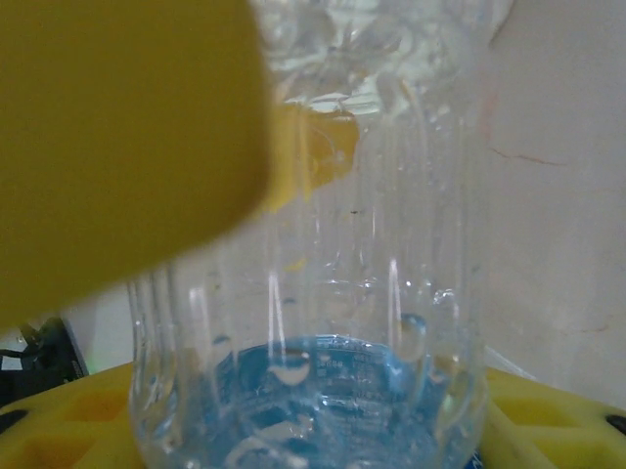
**Could you estimate how far the spot at (x=567, y=47) is from the camera? Tell me briefly.**
It's 0.277 metres away.

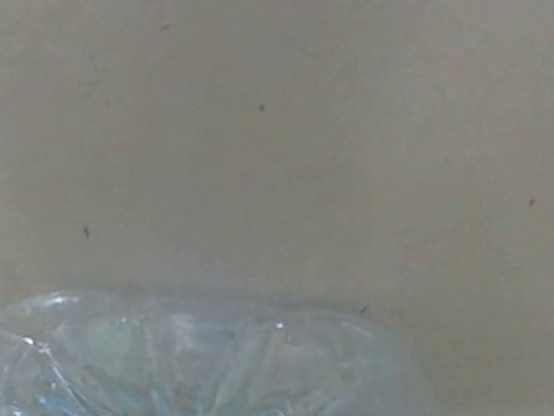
**Could you estimate how far the spot at (x=38, y=396) is from the camera? Tell me briefly.**
It's 0.094 metres away.

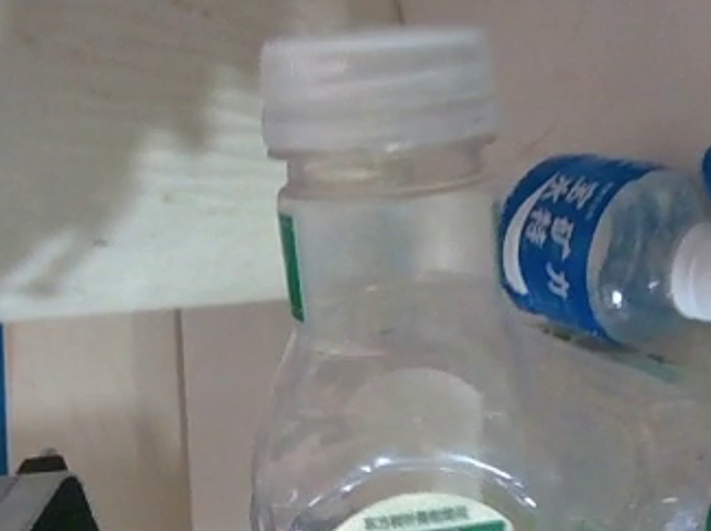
**Could you estimate how far the spot at (x=324, y=105) is from the camera? Tell me briefly.**
It's 0.138 metres away.

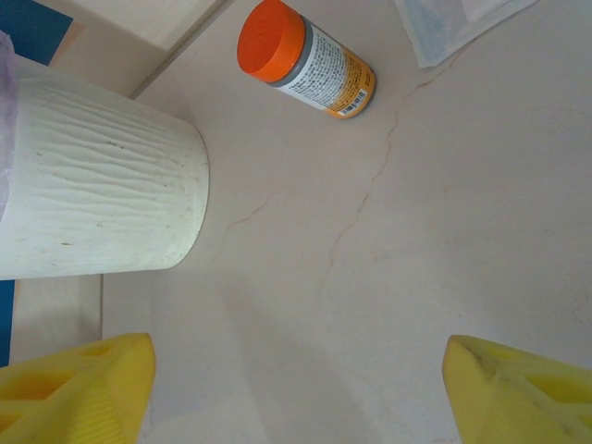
**Could you estimate how far the spot at (x=420, y=176) is from the camera? Tell me briefly.**
It's 0.271 metres away.

